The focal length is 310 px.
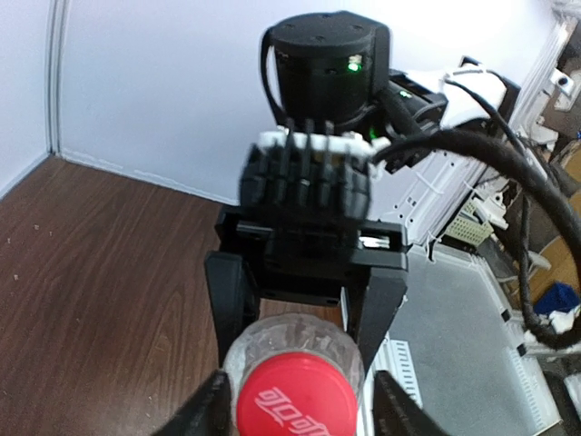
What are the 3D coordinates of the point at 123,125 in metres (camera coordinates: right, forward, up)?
(-0.392, 0.581, 0.227)

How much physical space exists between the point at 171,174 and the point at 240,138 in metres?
0.19

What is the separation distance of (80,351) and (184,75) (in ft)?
1.69

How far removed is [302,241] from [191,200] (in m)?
0.52

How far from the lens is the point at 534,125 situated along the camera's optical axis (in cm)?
59.8

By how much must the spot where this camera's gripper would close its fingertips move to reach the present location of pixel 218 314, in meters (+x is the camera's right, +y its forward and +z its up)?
(-0.039, 0.042, 0.012)

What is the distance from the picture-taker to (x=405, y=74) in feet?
0.83

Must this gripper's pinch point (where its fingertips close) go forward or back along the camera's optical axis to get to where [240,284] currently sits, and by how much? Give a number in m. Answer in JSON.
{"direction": "forward", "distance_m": 0.045}

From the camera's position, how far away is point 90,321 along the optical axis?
1.116ft

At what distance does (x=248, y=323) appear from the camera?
144 millimetres

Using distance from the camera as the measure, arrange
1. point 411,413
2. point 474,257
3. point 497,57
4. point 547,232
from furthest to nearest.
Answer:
point 547,232, point 474,257, point 497,57, point 411,413

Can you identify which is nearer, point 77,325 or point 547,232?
point 77,325

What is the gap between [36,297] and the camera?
32.1cm

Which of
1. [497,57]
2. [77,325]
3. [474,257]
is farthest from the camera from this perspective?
[474,257]

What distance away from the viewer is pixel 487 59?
493 mm

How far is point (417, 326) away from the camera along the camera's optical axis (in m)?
0.56

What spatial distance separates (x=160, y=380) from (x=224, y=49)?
1.828 feet

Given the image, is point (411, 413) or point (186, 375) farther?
point (186, 375)

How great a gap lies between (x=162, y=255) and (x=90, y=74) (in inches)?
17.32

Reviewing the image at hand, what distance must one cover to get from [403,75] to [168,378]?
1.416ft

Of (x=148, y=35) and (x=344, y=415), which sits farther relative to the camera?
(x=148, y=35)

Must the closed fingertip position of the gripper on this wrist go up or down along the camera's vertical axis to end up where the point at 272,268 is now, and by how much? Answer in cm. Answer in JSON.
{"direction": "up", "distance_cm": 3.3}

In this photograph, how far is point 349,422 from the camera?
0.07 metres

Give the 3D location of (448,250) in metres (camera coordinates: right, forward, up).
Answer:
(0.440, 0.827, -0.067)

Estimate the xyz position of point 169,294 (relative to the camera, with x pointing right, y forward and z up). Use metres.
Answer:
(-0.196, 0.428, -0.102)

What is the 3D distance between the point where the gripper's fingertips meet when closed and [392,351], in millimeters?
458

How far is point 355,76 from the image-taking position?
0.14 meters
